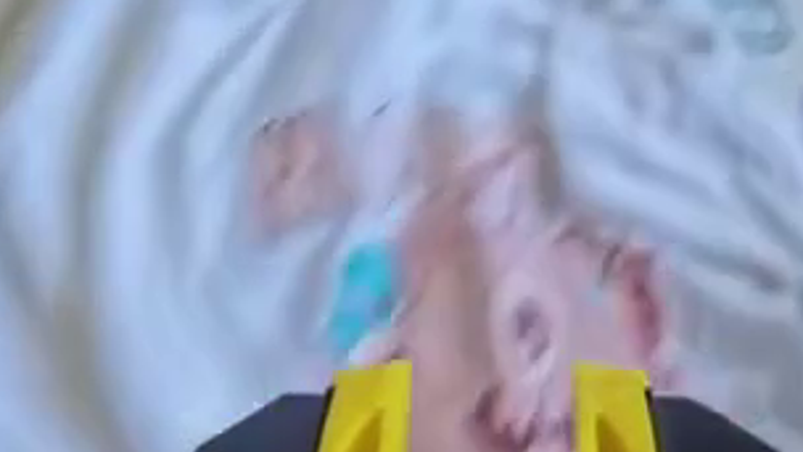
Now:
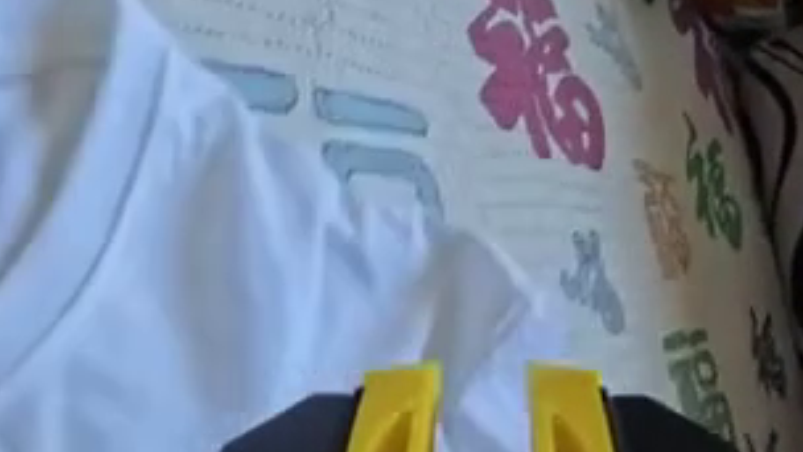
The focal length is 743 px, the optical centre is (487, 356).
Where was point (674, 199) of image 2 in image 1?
out of view
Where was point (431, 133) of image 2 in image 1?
out of view
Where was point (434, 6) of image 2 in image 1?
out of view
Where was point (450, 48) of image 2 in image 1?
out of view
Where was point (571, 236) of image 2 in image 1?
out of view
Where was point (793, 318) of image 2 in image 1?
out of view
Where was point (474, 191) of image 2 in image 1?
out of view
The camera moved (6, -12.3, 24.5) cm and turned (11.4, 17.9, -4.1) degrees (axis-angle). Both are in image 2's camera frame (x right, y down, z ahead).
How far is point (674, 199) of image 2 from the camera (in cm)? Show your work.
Match in image 1: out of view, so can't triangulate
Estimated depth ≈ 51.4 cm
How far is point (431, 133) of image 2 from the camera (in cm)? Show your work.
Match in image 1: out of view, so can't triangulate
Estimated depth ≈ 30.6 cm
